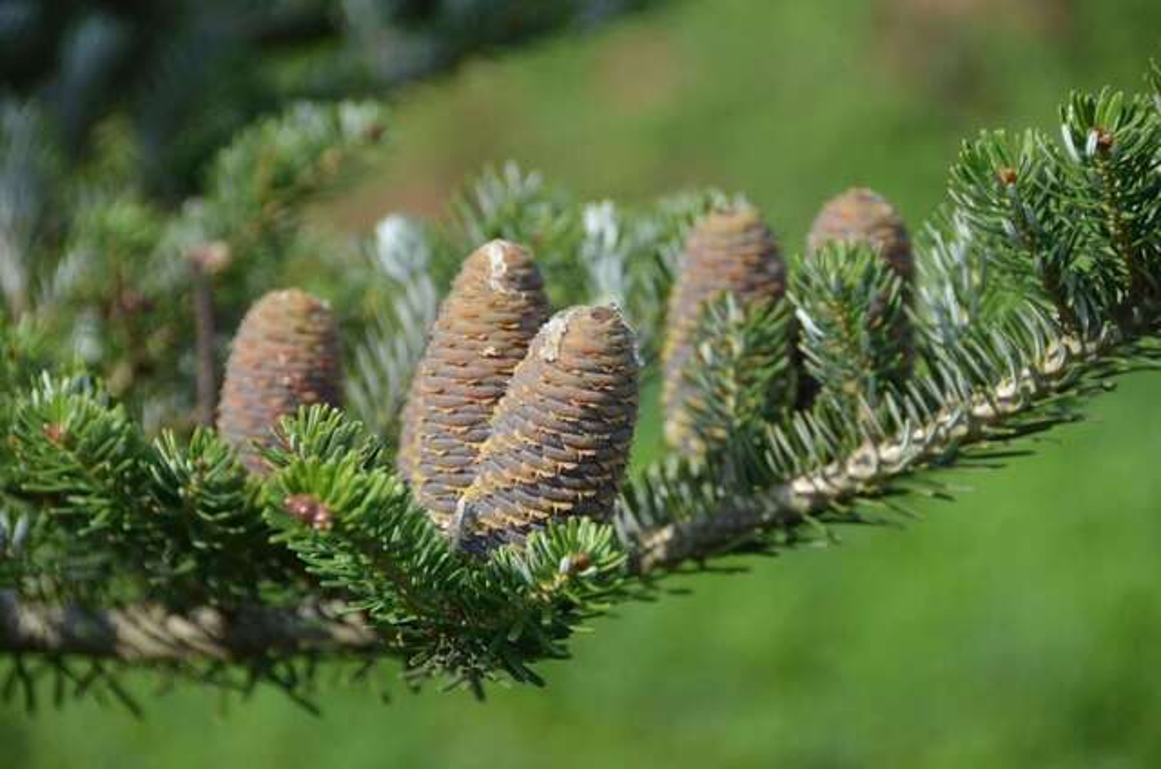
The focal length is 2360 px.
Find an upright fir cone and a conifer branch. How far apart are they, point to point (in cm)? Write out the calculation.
Upright fir cone: at (468, 370), depth ≈ 52.9 cm
Conifer branch: at (873, 461), depth ≈ 56.0 cm
Gap across the image ≈ 9.7 cm
Depth gap = 56.0 - 52.9 = 3.1 cm
Total distance = sqrt(gap across the image^2 + depth gap^2) = sqrt(9.7^2 + 3.1^2) = 10.2 cm
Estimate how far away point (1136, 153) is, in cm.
50.0
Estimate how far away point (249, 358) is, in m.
0.573
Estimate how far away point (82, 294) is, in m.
0.730
